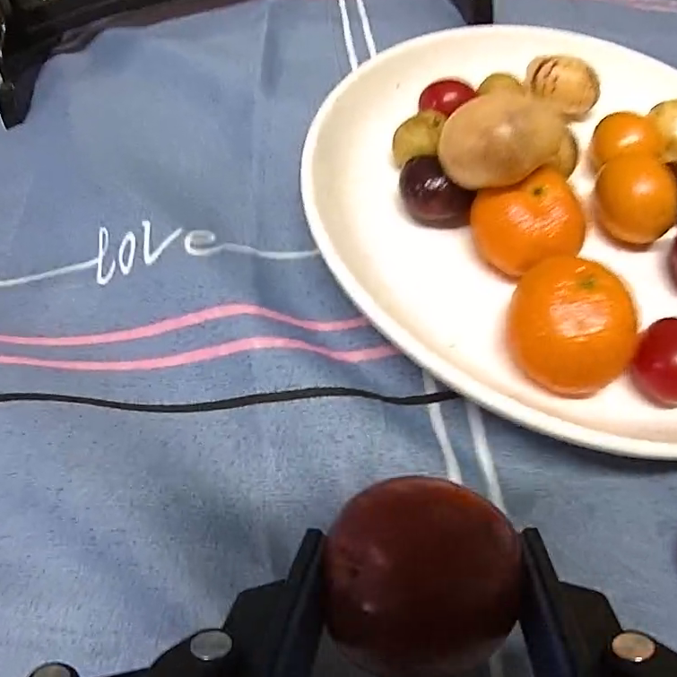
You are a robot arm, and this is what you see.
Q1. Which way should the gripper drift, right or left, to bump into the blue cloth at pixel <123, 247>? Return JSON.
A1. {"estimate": "left"}

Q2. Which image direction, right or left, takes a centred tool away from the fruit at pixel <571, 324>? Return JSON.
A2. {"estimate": "left"}

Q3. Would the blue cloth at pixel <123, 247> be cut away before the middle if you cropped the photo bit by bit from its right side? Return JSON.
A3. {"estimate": "no"}

